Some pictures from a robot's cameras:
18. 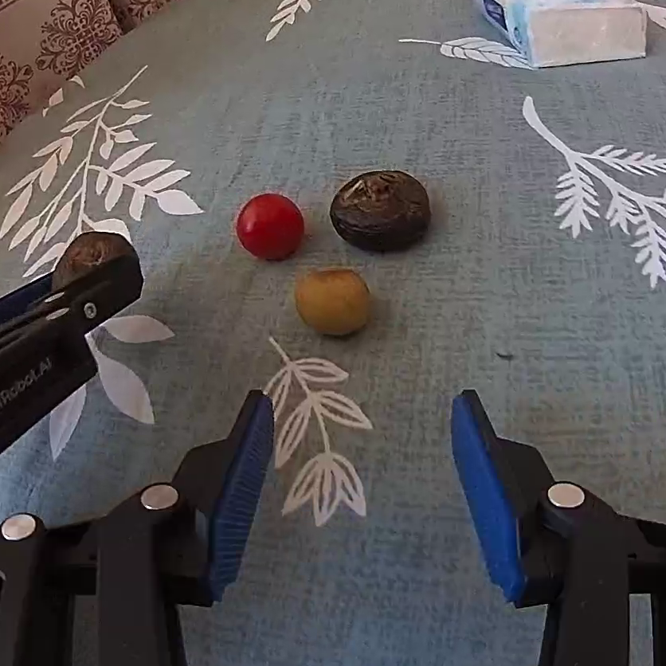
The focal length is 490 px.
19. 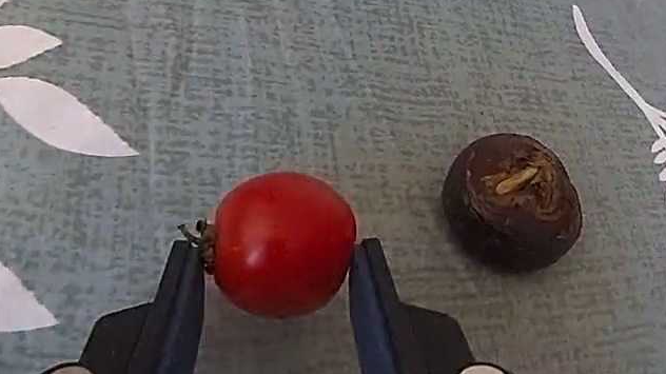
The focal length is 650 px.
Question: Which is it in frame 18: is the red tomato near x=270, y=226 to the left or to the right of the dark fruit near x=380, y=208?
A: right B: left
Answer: B

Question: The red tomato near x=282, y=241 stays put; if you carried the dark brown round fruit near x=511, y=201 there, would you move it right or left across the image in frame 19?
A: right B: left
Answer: B

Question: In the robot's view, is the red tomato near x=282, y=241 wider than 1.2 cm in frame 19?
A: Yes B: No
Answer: A

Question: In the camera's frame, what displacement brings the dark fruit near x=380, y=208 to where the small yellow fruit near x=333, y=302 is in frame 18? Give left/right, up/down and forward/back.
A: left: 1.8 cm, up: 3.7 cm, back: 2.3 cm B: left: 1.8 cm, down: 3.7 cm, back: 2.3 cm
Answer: B

